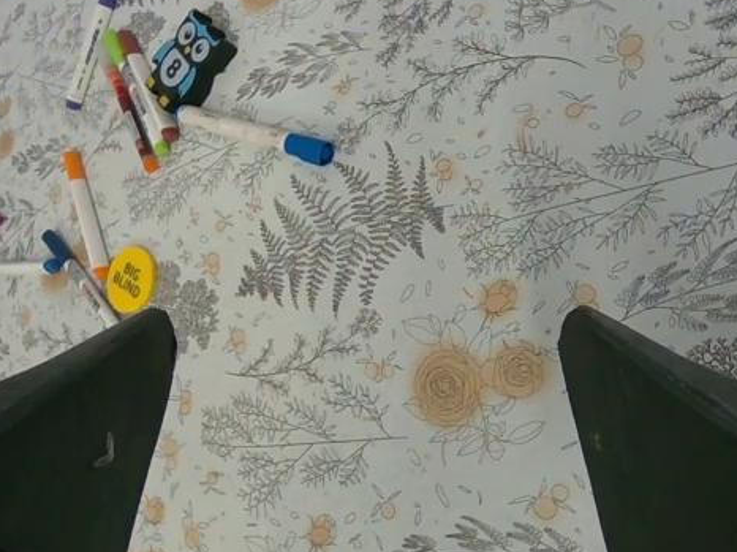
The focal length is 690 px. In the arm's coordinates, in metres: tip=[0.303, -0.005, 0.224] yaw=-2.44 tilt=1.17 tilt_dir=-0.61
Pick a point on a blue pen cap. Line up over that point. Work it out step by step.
Blue pen cap: pixel (310, 149)
Spot straight below the gripper: (605, 357)
Gap right in the picture ≈ -0.167 m
Gap up in the picture ≈ 0.134 m
Picture right, in the arm's axes = (cos(yaw), sin(yaw)) = (cos(-2.44), sin(-2.44)) = (-0.764, -0.645)
Picture up, in the arm's axes = (-sin(yaw), cos(yaw)) = (0.645, -0.764)
Move = gap right × picture right + gap up × picture up = -0.167 × (-0.764, -0.645) + 0.134 × (0.645, -0.764) = (0.214, 0.005) m
Goal = tip + move = (0.303, -0.005) + (0.214, 0.005) = (0.517, 0.000) m
Distance to move = √(0.214² + 0.005²) = 0.214 m
Already lined up (within 0.02 m)? 0.214 ≥ 0.02, so no
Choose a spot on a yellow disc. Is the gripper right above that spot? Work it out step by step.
Yellow disc: pixel (133, 272)
Spot straight below the gripper: (605, 357)
Gap right in the picture ≈ -0.337 m
Gap up in the picture ≈ 0.071 m
Picture right, in the arm's axes = (cos(yaw), sin(yaw)) = (cos(-2.44), sin(-2.44)) = (-0.764, -0.645)
Picture up, in the arm's axes = (-sin(yaw), cos(yaw)) = (0.645, -0.764)
Move = gap right × picture right + gap up × picture up = -0.337 × (-0.764, -0.645) + 0.071 × (0.645, -0.764) = (0.303, 0.163) m
Goal = tip + move = (0.303, -0.005) + (0.303, 0.163) = (0.606, 0.158) m
Distance to move = √(0.303² + 0.163²) = 0.344 m
Lined up (within 0.02 m)? 0.344 ≥ 0.02, so no
